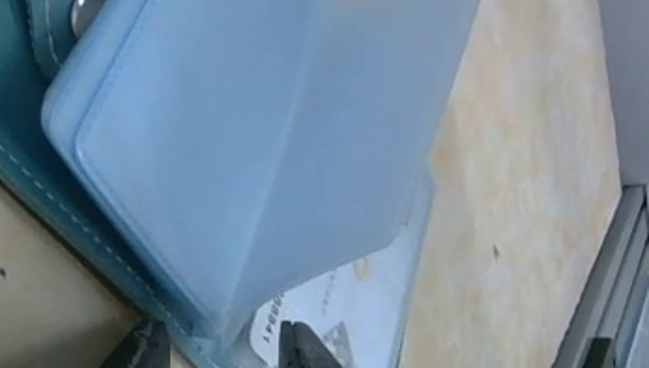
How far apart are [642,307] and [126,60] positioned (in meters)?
0.578

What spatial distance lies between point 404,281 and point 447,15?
0.091 m

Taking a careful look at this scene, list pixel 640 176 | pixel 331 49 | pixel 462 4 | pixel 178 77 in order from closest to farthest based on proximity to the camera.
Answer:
pixel 178 77 < pixel 462 4 < pixel 331 49 < pixel 640 176

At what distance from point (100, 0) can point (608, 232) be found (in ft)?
1.702

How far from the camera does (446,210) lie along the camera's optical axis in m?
0.293

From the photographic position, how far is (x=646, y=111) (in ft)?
2.127

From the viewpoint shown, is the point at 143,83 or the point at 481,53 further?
the point at 481,53

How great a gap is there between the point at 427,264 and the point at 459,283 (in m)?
0.031

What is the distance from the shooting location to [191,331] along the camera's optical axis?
15.5 cm

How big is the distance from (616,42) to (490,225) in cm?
35.4

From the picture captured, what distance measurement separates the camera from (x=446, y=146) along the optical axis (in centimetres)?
29.7

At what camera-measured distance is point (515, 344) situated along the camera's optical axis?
1.167 ft

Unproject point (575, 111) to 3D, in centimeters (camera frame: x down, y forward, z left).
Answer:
(-4.0, 48.3, -14.0)

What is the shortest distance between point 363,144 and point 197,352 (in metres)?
0.053

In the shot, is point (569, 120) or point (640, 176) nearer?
point (569, 120)

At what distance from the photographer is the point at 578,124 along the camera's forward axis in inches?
19.19

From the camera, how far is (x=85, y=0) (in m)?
0.124

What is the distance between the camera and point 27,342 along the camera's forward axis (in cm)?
12.4

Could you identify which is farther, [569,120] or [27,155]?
[569,120]

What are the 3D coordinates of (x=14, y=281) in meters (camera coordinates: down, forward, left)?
(0.015, 0.123, 0.050)

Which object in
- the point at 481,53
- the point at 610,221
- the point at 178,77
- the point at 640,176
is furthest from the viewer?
the point at 640,176

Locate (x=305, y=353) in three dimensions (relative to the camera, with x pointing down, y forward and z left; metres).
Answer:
(0.026, 0.121, 0.003)

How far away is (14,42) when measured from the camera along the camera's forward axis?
0.392ft
